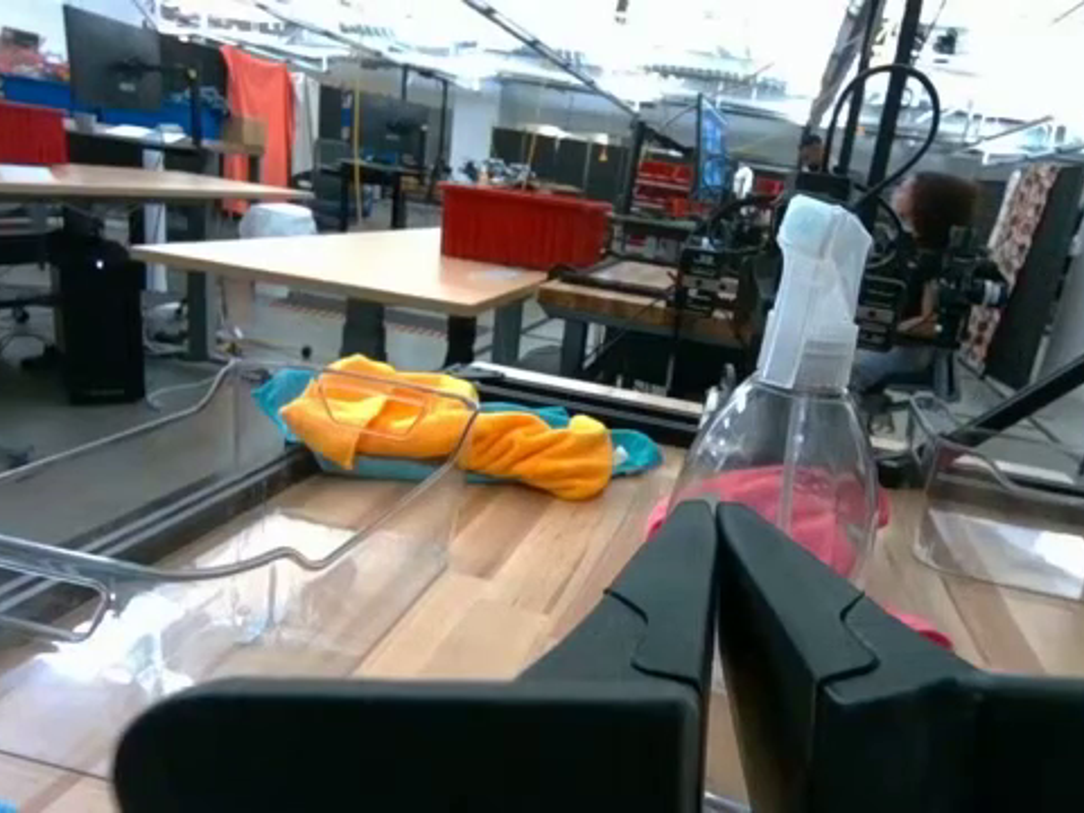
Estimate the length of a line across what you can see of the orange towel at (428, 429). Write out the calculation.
Physical span ≈ 25.9 cm
Opposite edges: (297, 400), (610, 470)
Apparent span = √((610 − 297)² + (470 − 400)²) = 321 px
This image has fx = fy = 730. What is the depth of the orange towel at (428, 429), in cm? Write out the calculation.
Distance = focal length × physical span ÷ apparent span = 730 × 25.9 ÷ 321 = 58.9 cm
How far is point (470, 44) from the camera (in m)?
5.079
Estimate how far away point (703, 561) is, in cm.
8.3
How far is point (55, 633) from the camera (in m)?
0.355
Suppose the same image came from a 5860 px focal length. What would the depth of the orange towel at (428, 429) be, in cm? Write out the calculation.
Distance = focal length × physical span ÷ apparent span = 5860 × 25.9 ÷ 321 = 472.8 cm
